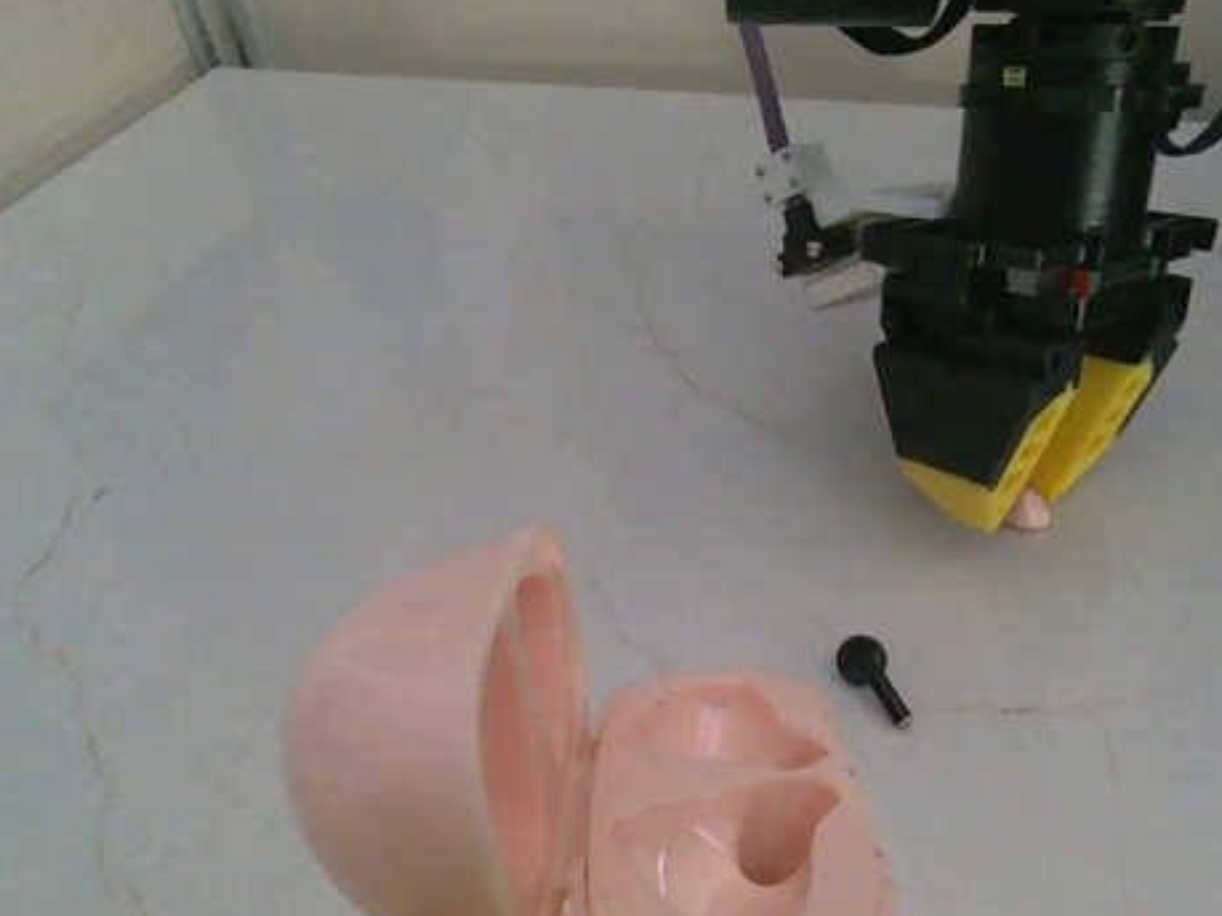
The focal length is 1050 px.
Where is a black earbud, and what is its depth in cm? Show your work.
Position in the image: (877, 677)
Edges: (843, 642), (907, 706)
Span in pixels = √((907 − 843)² + (706 − 642)²) = 91 px
Actual span ≈ 2.8 cm
Distance from the camera = focal length × actual span / span in pixels = 1050 × 2.8 / 91 = 32.3 cm
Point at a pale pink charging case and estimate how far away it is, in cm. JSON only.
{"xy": [738, 893], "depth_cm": 7.1}
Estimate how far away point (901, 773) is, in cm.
30.3
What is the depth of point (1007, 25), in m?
0.282
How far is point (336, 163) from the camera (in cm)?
60.3
